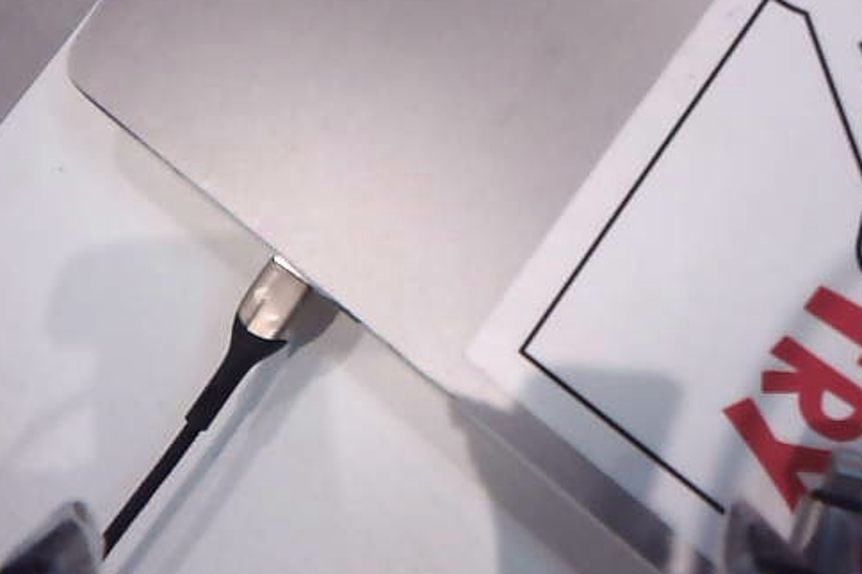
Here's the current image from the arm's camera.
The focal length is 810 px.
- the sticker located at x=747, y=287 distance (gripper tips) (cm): 7.2
